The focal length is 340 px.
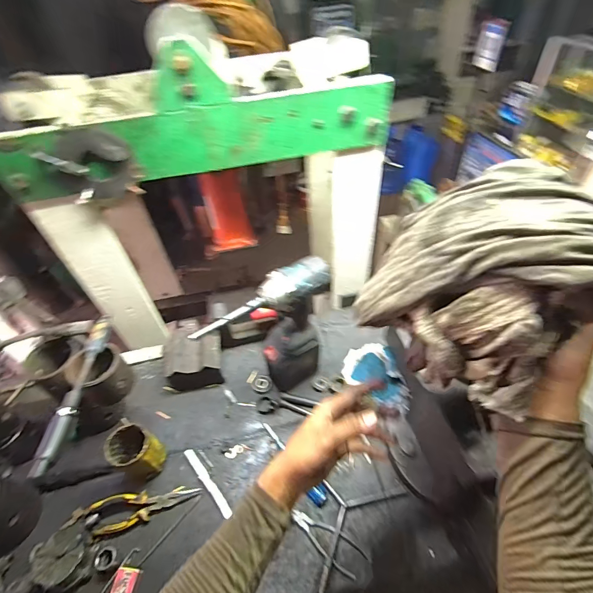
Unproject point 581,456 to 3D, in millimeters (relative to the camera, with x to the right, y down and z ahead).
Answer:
(236, 133, 283)

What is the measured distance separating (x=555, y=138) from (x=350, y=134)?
117.7 centimetres

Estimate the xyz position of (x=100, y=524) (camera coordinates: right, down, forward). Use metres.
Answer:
(-0.373, 0.435, 0.651)

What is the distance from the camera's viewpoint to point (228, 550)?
1.237ft

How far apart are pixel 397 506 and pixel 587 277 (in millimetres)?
562

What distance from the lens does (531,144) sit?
1.470m

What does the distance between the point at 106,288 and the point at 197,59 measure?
24.31 inches

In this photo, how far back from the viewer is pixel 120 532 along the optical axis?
643mm

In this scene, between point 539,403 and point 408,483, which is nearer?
point 539,403

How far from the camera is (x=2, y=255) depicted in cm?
189.5

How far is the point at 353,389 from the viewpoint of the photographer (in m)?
0.450

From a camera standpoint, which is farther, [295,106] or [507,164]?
[295,106]

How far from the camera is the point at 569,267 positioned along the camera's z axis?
0.251m

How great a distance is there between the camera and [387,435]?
443 millimetres

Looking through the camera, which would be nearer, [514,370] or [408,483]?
[514,370]

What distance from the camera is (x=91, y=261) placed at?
84.1 cm

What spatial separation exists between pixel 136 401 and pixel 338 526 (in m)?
0.537

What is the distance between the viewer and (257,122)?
667mm

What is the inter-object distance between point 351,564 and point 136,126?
85.2 cm

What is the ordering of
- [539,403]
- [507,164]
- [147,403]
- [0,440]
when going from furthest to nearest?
1. [147,403]
2. [0,440]
3. [507,164]
4. [539,403]

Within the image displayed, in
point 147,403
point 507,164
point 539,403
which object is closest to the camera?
point 539,403

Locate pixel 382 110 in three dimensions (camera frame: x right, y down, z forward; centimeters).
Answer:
(17.5, -38.0, 69.8)

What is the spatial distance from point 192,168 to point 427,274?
571 millimetres
